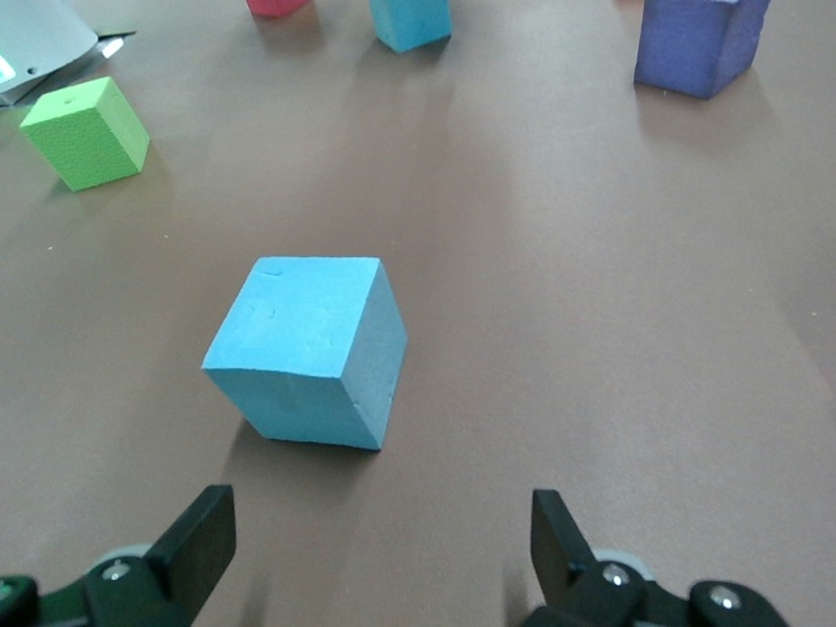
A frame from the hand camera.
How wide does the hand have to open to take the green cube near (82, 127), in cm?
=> Just about 8.1 cm.
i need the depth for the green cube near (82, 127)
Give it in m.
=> 0.397 m, roughly.
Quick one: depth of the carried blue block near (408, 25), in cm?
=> 48.5 cm, roughly.
